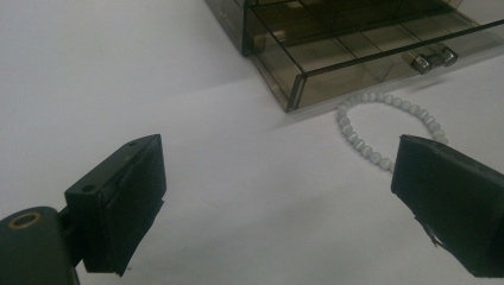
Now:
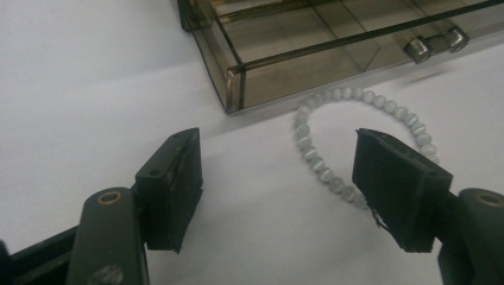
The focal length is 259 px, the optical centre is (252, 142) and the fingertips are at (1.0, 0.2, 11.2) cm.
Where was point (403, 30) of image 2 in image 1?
[408, 50]
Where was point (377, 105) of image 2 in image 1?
[395, 105]
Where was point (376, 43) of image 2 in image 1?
[390, 60]
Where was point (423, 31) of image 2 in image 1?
[424, 51]
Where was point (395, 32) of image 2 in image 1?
[403, 52]
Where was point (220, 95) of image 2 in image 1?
[279, 99]
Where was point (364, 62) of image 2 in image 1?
[381, 75]
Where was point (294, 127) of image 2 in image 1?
[337, 120]
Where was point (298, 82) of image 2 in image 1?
[335, 90]
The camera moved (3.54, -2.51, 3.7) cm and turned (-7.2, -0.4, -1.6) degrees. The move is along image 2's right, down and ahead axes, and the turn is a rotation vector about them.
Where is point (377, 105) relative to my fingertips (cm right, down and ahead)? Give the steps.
Match in image 1: (395, 105)
Lens distortion: small
With the camera's turn undone = (395, 105) rotated by (7.2, 0.4, 1.6) degrees = (403, 75)
Disparity in y = 75 − 105 = -30 px
Pixels from centre = 75 − 142 = -67 px
Depth = (focal length × move down − pixels from centre × move ahead) ÷ disparity = (259 × (-2.51) − (-67) × 3.7) ÷ (-30) = (-650.09 − (-247.9)) ÷ (-30) = -402.19 ÷ (-30) = 13.4 cm
Right of the camera = (x − centre x) × depth ÷ focal length = (377 − 252) × 13.4 ÷ 259 = 6.5 cm
Down from the camera = (y − centre y) × depth ÷ focal length = (105 − 142) × 13.4 ÷ 259 = -1.9 cm
Offset = (right, down, depth) − fingertips = (6.5, -1.9, 13.4) − (1.0, 0.2, 11.2) = (5.5, -2.1, 2.2) cm
Is that point where the fingertips would close? no
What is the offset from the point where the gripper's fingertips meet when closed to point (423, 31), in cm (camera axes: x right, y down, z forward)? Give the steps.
Match in image 1: (424, 51)
Lens distortion: small, but the parallax is too slight for a reliable depth
Estimated depth ≈ 12.6 cm
Right of the camera ≈ 8.5 cm
Down from the camera ≈ -5.5 cm
Offset = (right, down, depth) − fingertips = (8.5, -5.5, 12.6) − (1.0, 0.2, 11.2) = (7.5, -5.7, 1.4) cm
Is that point where the fingertips would close? no
